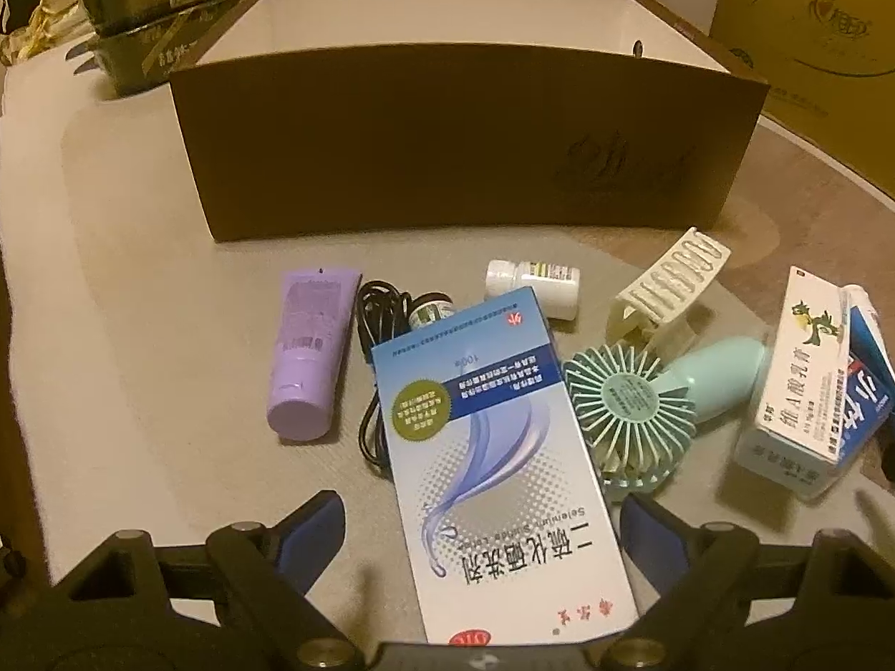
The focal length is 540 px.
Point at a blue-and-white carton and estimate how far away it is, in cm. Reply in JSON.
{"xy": [497, 460], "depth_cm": 16.5}
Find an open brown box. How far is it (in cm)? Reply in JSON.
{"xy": [468, 145], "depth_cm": 27.7}
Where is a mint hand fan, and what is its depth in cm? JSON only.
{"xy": [629, 402], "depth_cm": 21.2}
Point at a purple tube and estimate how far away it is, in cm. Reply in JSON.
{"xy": [307, 352], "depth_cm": 22.6}
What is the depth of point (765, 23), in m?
0.446
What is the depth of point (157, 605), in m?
0.062
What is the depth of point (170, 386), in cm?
23.9
